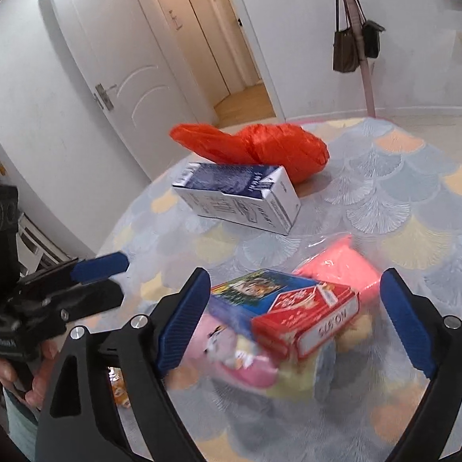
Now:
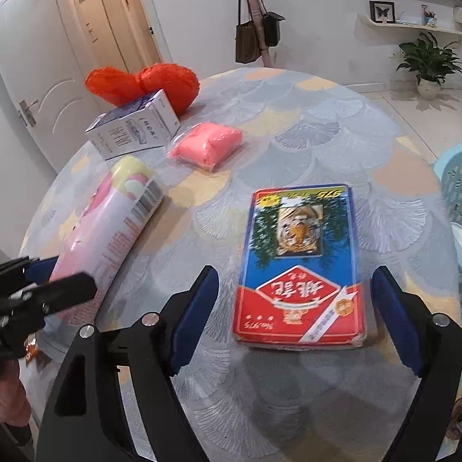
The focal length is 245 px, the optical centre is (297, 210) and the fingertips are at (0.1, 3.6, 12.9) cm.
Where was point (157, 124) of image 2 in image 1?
[275, 214]
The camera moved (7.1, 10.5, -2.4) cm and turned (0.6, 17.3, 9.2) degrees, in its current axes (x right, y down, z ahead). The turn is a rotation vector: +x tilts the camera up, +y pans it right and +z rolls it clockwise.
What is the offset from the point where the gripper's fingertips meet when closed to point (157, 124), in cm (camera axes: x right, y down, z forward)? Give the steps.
In image 1: (275, 214)
Lens distortion: too large to triangulate
Depth ~ 21.7 cm
Right of the camera ~ -14.9 cm
Down from the camera ~ -9.1 cm
Offset = (right, down, depth) - fingertips = (-14.9, -9.1, 21.7) - (0.1, 3.6, 12.9) = (-15.0, -12.7, 8.8) cm
Between the fingers? no
